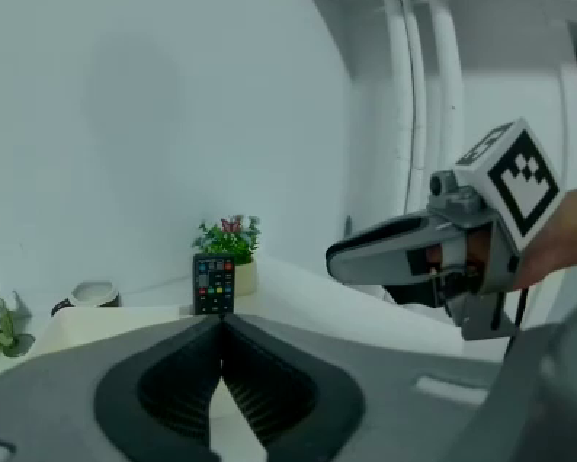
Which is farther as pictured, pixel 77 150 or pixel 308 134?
pixel 308 134

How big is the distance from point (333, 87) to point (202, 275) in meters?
1.026

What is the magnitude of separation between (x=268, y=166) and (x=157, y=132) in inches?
14.31

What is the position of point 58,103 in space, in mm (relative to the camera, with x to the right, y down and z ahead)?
(-387, -227, 209)

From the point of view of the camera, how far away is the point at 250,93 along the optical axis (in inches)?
21.91

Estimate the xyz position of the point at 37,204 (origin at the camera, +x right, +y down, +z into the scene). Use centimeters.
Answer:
(-43.4, -4.0, 22.2)

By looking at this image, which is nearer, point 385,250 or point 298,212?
point 385,250

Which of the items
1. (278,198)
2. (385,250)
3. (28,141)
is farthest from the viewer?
(278,198)

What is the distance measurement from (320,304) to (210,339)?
1.507 feet

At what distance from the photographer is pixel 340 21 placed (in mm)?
904

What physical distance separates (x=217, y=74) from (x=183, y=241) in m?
0.442

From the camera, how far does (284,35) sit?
611mm

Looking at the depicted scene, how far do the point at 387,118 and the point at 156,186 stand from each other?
3.578 feet

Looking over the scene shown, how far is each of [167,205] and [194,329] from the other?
43.7 cm

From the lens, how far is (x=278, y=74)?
628mm

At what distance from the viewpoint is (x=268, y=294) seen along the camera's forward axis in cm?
53.3

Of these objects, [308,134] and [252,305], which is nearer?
[252,305]

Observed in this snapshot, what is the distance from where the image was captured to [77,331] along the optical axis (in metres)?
0.211

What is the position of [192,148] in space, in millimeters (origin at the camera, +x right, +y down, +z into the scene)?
(-219, -196, 459)

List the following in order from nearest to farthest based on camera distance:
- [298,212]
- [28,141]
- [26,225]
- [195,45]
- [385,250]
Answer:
[385,250], [28,141], [26,225], [195,45], [298,212]

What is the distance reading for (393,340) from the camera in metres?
0.415

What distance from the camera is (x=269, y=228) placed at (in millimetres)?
750

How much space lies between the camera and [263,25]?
21.01 inches
